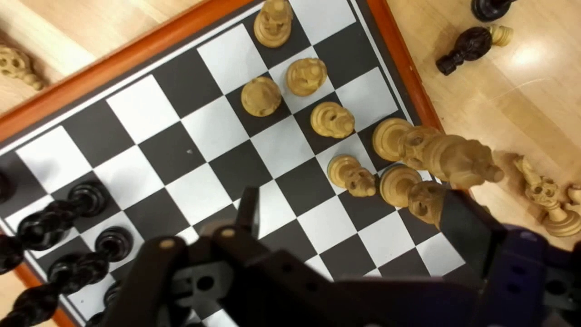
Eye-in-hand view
How long would a straight line from the chess board at pixel (243, 170) to the bench at pixel (554, 113) be?
a) 54.2 centimeters b) 29.4 centimeters
-> b)
Measure the spot at pixel (496, 255) to the spot at pixel (506, 190), straight line.
a) 13.2 centimeters b) 18.9 centimeters c) 27.0 centimeters d) 38.6 centimeters
-> c)
Distance of the bench at pixel (554, 113) from the lens?
a) 11.7 centimeters b) 51.1 centimeters c) 19.1 centimeters d) 31.3 centimeters
-> d)
How far back from the lens is the spot at pixel (333, 214)?
a) 28.8 centimeters b) 50.8 centimeters
-> a)
